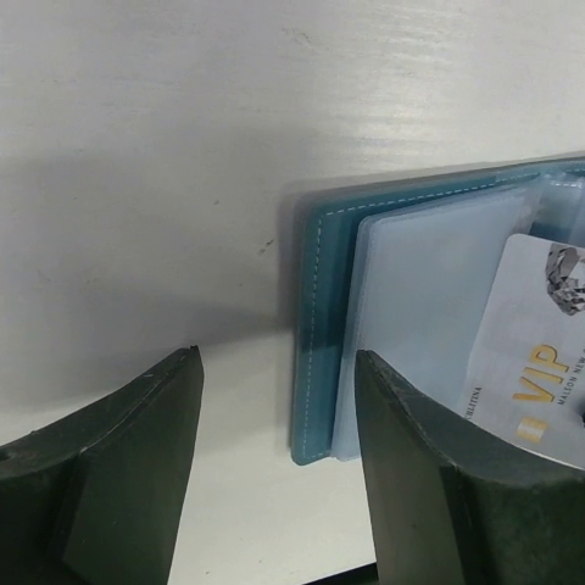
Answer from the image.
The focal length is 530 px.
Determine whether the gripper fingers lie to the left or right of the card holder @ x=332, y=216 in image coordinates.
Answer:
left
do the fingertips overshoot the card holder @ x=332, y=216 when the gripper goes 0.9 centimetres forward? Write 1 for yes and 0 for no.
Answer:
0
